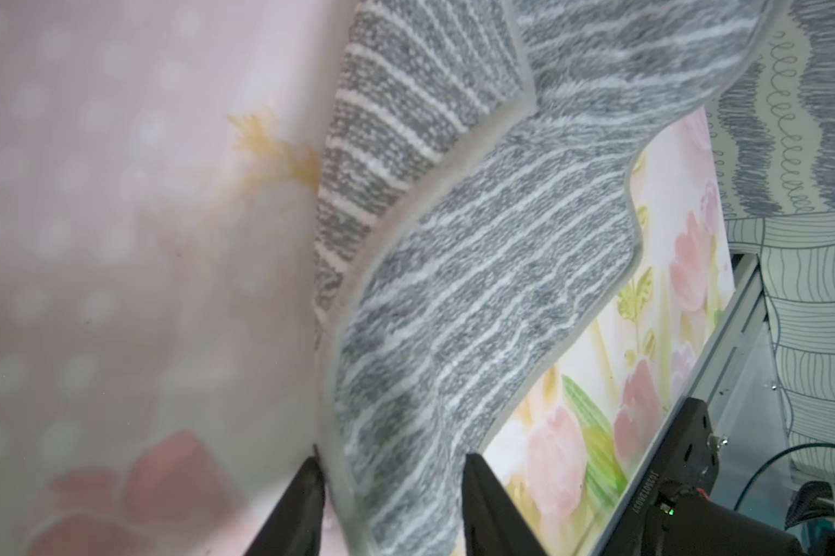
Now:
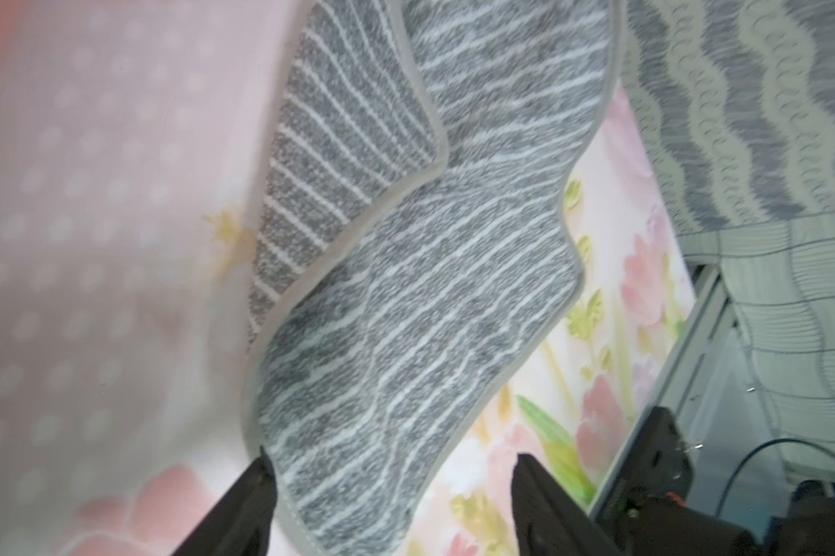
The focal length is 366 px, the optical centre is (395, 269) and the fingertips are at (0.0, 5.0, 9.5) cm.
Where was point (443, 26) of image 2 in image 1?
out of view
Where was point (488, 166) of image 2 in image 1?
[570, 127]
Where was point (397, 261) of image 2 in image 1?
[453, 208]
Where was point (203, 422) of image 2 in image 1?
[221, 382]
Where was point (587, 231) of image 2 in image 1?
[645, 201]
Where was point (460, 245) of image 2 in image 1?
[521, 197]
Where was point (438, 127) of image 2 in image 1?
[525, 64]
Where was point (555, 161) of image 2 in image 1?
[648, 122]
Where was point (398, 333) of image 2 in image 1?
[449, 295]
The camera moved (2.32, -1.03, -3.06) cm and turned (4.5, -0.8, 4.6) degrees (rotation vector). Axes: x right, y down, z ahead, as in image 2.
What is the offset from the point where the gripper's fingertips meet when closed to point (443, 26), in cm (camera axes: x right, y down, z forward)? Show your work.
Same point in image 1: out of view, so can't triangulate
Estimated depth ≈ 17.8 cm
Right of the camera ≈ 2.3 cm
Down from the camera ≈ -11.1 cm
Offset = (right, down, depth) - fingertips = (2.3, -11.1, 17.8) - (0.0, 5.0, 9.5) = (2.3, -16.1, 8.3) cm
Between the fingers? no
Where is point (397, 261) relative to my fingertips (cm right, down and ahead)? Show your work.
Same point in image 1: (453, 208)
Lens distortion: small
With the camera's turn undone = (453, 208) rotated by (-4.5, 0.8, -4.6) degrees = (454, 232)
Disparity in x = 454 - 397 = 57 px
Pixels from centre = 454 - 395 = 59 px
Depth = (focal length * move right - pixels from centre * move ahead) / disparity = (366 * 2.32 - 59 * (-3.06)) / 57 = (849.12 - (-180.54)) / 57 = 1029.66 / 57 = 18.1 cm
Right of the camera = (x - centre x) * depth / focal length = (397 - 395) * 18.1 / 366 = 0.1 cm
Down from the camera = (y - centre y) * depth / focal length = (261 - 269) * 18.1 / 366 = -0.4 cm
Offset = (right, down, depth) - fingertips = (0.1, -0.4, 18.1) - (0.0, 5.0, 9.5) = (0.1, -5.4, 8.6) cm
Between the fingers? no
